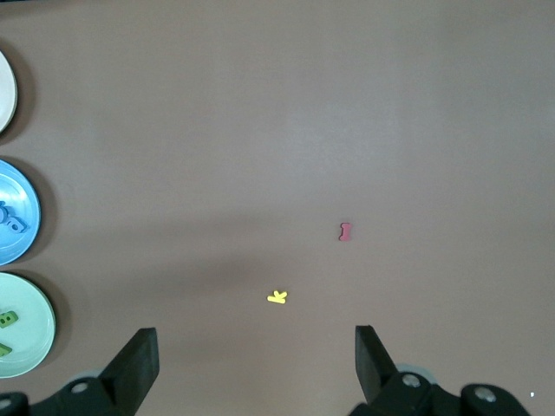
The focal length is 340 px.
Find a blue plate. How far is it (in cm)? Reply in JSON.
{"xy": [20, 208], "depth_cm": 59.8}
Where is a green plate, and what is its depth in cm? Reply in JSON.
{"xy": [29, 337], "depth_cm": 62.3}
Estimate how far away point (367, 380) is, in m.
0.129
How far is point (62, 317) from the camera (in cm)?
62.8
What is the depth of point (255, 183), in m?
0.603
